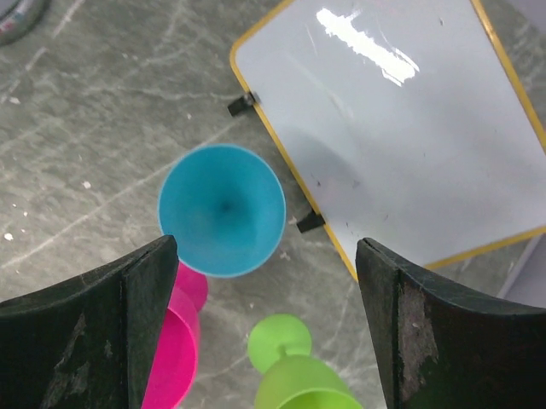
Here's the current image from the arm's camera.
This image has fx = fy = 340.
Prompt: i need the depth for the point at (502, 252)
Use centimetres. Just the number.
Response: 42.6

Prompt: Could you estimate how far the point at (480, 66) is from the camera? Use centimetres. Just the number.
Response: 27.1

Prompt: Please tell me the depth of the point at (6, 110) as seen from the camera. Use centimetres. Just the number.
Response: 34.4

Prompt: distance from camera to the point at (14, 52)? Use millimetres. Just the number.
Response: 344

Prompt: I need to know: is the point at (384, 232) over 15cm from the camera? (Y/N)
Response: Y

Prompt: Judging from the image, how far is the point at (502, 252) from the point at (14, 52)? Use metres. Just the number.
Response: 0.607

